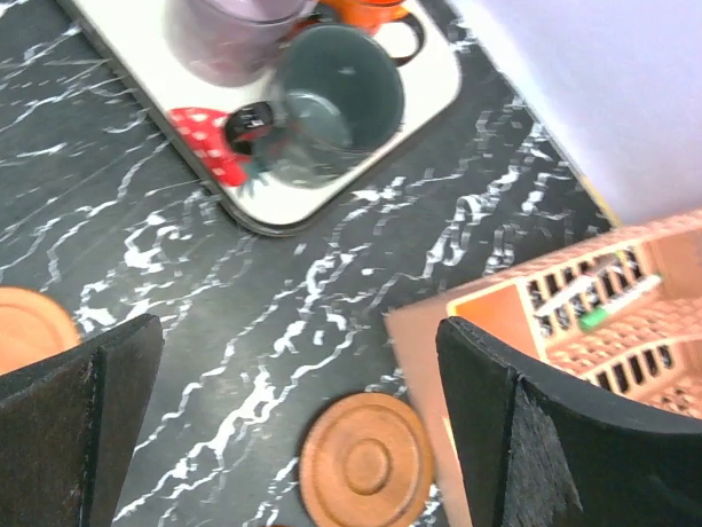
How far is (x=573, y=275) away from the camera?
494 mm

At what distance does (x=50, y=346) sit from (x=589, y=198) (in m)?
0.506

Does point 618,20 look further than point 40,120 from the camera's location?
Yes

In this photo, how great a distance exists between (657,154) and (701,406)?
235mm

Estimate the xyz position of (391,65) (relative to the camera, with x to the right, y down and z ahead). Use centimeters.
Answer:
(2.6, -13.1, 33.1)

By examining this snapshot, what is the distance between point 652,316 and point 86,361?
19.73 inches

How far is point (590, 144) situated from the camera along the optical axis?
0.519 m

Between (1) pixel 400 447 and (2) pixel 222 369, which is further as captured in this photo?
(1) pixel 400 447

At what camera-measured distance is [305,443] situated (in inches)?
14.11

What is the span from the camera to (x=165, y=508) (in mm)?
313

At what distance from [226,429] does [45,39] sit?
0.297 metres

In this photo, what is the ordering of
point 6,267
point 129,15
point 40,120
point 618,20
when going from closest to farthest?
point 6,267 → point 40,120 → point 129,15 → point 618,20

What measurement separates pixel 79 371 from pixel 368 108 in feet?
0.961

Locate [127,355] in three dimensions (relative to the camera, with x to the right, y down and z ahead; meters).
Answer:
(-0.056, 0.023, 0.121)

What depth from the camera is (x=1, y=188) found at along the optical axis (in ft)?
0.995

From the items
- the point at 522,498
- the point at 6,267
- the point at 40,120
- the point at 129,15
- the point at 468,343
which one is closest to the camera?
the point at 522,498

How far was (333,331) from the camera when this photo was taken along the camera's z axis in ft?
1.258

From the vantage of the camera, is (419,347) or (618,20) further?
(618,20)

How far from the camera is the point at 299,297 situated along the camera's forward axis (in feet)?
1.236

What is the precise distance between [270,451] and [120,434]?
0.819 feet

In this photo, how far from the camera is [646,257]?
0.535m

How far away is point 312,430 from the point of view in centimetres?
35.6

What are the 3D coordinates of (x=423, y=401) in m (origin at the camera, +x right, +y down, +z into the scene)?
(0.055, 0.107, 0.386)
